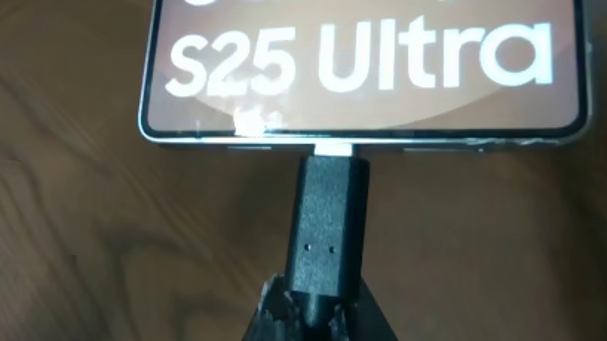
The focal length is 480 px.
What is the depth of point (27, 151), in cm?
49.1
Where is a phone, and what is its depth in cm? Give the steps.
Position in the image: (368, 17)
Edge pixels: (155, 11), (585, 11)
Apparent size = 585 - 155 = 430 px
Physical size: about 7.8 cm
Distance from the camera = focal length * physical size / apparent size = 480 * 7.8 / 430 = 8.7 cm
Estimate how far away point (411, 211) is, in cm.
34.4
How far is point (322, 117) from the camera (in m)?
0.084
